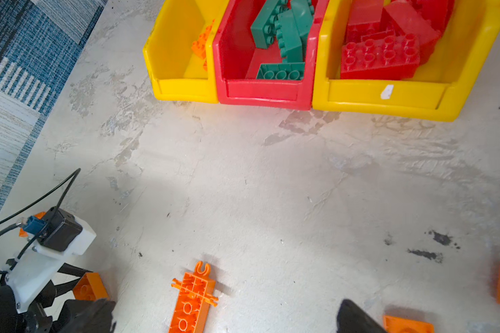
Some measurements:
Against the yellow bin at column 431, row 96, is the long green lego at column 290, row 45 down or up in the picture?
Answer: Up.
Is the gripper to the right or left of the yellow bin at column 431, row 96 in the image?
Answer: Left.
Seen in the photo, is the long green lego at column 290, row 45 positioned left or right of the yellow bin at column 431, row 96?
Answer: Left.
